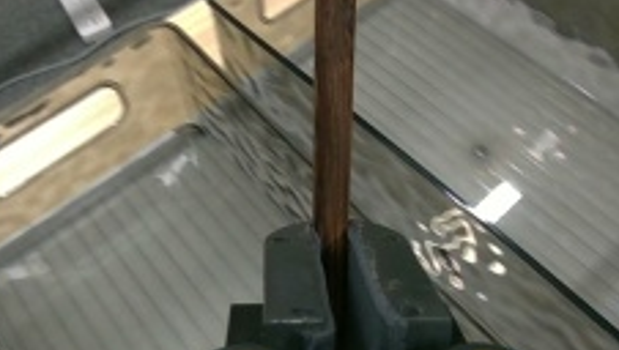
[request] Does the camera see the spot at (332, 108) from a shorter distance than pixel (173, 214)? Yes or no?
[reply] Yes.
[request] Estimate the camera's range to pixel (302, 170). Use cm.
[reply] 25.0 centimeters.
[request] Need depth of pixel (58, 269) from the camera. Use cm.
[reply] 29.5 centimeters.
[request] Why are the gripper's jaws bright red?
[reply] They aren't; they're dark grey or black.
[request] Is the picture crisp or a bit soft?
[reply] A bit soft and blurry
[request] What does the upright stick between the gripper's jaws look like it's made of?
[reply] It looks like it's made of dark brown wood.
